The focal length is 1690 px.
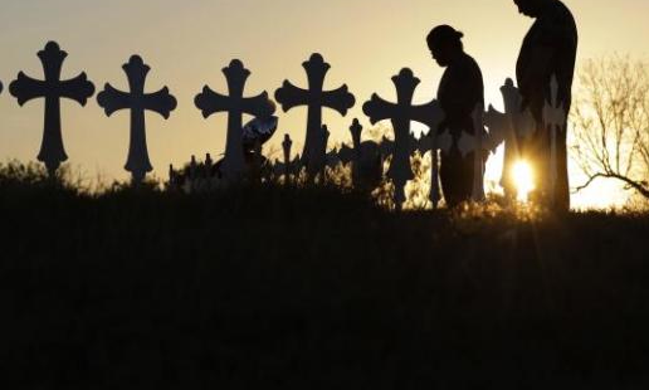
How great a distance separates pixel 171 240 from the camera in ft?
37.1

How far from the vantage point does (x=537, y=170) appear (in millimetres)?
17442

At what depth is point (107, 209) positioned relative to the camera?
13264mm

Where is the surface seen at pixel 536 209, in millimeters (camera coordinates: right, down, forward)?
(1858, 128, 14956)

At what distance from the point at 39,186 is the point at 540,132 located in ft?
17.8

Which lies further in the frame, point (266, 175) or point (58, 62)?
point (58, 62)

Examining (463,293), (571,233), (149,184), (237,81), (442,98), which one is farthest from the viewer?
(237,81)

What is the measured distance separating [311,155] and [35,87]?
4297 millimetres

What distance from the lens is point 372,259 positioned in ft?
37.0

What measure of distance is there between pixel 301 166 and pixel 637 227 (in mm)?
3865

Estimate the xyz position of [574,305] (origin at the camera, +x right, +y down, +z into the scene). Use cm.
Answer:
(149, 66, 1017)

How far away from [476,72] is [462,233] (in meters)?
6.15

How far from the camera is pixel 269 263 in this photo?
35.7ft

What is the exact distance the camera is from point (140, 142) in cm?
2107

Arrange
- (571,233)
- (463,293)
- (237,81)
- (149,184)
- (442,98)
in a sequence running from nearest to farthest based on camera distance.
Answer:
1. (463,293)
2. (571,233)
3. (149,184)
4. (442,98)
5. (237,81)

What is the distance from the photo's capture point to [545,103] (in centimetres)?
1686

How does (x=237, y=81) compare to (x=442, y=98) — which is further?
(x=237, y=81)

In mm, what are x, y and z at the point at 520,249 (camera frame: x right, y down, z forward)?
(1360, 382, 11851)

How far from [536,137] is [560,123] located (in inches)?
11.8

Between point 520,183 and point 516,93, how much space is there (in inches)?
373

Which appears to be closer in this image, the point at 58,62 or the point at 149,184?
the point at 149,184

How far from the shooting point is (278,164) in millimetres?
17639

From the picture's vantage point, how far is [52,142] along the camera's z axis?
20.3 meters
